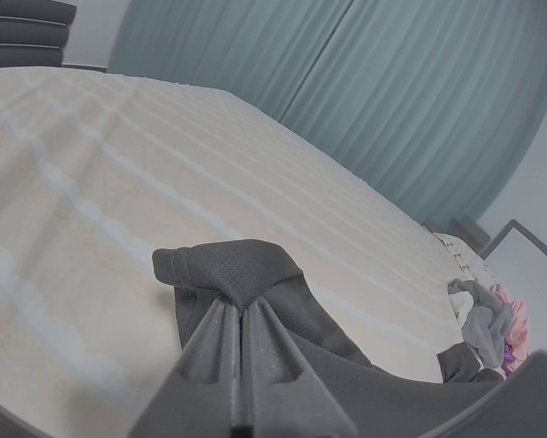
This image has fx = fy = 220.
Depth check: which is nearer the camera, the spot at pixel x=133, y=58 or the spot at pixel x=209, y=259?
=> spot at pixel x=209, y=259
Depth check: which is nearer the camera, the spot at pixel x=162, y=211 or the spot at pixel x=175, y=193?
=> spot at pixel x=162, y=211
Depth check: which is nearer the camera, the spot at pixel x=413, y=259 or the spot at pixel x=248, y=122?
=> spot at pixel x=413, y=259
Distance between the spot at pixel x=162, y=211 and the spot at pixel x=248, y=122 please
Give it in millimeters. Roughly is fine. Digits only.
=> 604
